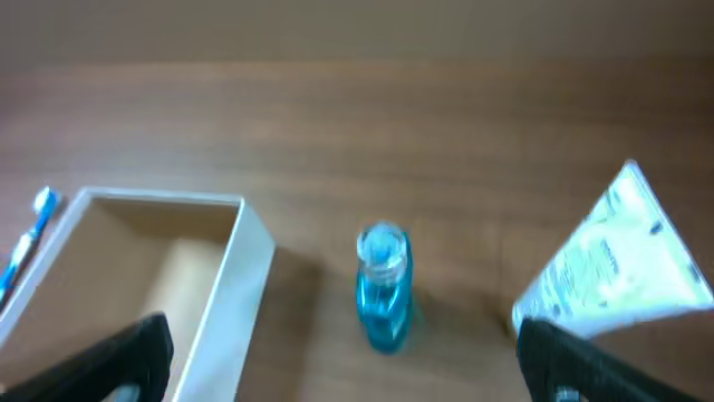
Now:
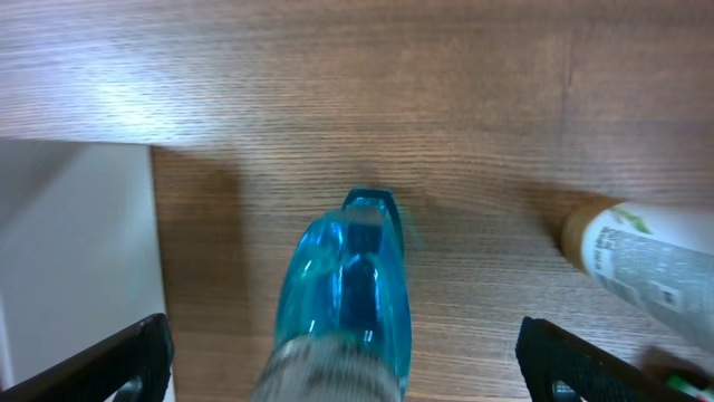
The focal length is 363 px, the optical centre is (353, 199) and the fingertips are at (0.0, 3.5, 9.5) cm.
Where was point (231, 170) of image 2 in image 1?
[317, 267]
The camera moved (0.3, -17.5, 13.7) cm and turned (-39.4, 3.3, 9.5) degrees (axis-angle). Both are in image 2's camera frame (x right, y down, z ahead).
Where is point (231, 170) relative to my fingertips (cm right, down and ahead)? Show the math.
In image 1: (317, 267)
Lens distortion: small
Corrected for the turn = (317, 267) rotated by (39.4, -3.3, -9.5) degrees = (280, 9)
Parallax in y = 9 − 170 = -161 px
Pixels from centre = 9 − 199 = -190 px
Depth = (focal length × move down − pixels from centre × move ahead) / parallax = (363 × (-17.5) − (-190) × 13.7) / (-161) = (-6352.5 − (-2603)) / (-161) = -3749.5 / (-161) = 23.3 cm
Right of the camera = (x − centre x) × depth / focal length = (231 − 353) × 23.3 / 363 = -7.8 cm
Down from the camera = (y − centre y) × depth / focal length = (170 − 199) × 23.3 / 363 = -1.9 cm
Offset = (right, down, depth) − fingertips = (-7.8, -1.9, 23.3) − (0.0, 3.5, 9.5) = (-7.8, -5.4, 13.8) cm
Would the fingertips close on that exact spot? no
